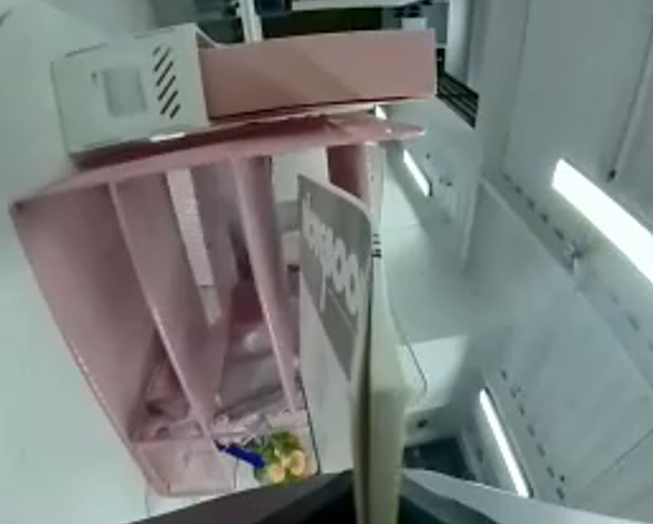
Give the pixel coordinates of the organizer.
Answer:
(219, 270)

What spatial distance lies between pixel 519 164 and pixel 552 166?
0.493m

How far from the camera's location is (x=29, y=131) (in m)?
0.254

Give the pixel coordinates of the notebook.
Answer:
(372,395)

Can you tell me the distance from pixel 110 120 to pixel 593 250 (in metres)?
2.890

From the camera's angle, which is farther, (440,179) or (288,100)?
(440,179)

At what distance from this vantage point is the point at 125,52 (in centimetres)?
28.0

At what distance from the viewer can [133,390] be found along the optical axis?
353 mm

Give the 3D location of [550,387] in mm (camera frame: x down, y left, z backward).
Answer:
(1136, -2009, -3013)

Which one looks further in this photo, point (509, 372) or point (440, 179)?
point (440, 179)

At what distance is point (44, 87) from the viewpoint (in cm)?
27.1

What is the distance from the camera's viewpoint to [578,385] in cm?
261.0

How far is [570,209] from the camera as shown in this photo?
8.373ft

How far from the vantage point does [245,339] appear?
0.496 meters

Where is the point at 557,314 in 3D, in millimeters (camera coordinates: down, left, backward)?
(423, -1911, -2825)

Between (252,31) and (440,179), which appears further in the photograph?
(440,179)

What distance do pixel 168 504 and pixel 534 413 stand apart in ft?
12.707

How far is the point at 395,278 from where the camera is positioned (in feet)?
13.704

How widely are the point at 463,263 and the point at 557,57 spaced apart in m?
2.370
